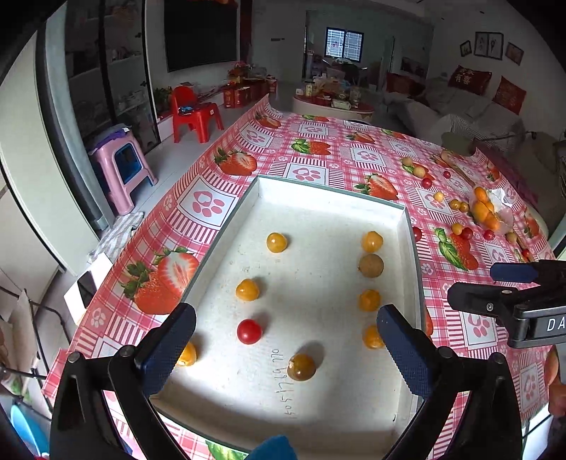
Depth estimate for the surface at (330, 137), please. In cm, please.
48 centimetres

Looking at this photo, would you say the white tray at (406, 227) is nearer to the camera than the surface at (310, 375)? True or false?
false

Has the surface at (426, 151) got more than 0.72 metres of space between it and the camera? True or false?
false

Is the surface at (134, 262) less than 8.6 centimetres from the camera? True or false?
false

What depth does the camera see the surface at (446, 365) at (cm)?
5 centimetres

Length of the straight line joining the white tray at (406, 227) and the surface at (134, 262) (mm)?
306 millimetres

